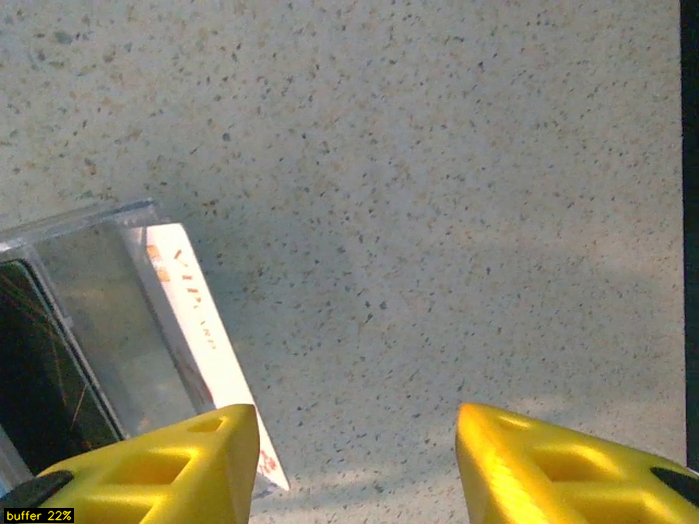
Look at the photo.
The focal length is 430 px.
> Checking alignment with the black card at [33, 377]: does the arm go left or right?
left
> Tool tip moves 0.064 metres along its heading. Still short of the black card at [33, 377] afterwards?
no
